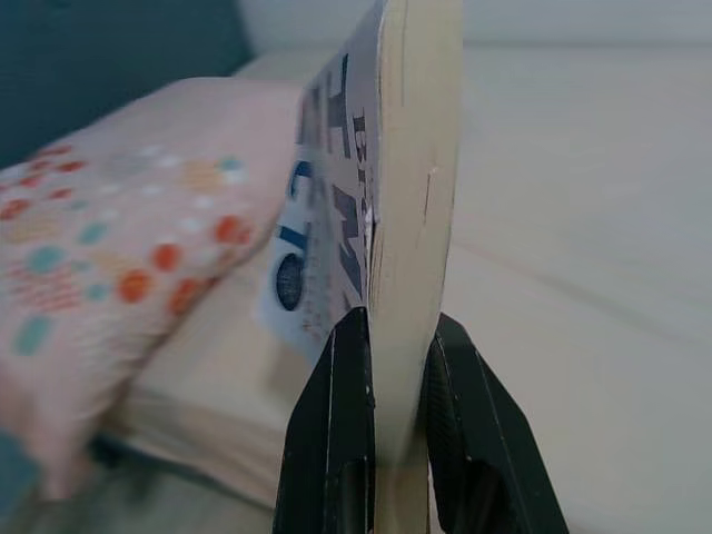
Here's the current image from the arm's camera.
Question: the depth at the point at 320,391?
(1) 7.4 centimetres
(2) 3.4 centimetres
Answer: 1

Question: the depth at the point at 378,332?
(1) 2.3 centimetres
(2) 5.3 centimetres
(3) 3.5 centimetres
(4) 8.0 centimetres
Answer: 4

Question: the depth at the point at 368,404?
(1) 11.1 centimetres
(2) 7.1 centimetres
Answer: 2

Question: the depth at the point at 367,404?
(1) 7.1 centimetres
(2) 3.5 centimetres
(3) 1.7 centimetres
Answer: 1

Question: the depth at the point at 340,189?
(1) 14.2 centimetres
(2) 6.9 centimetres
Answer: 1

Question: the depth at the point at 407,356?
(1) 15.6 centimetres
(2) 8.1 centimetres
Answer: 2

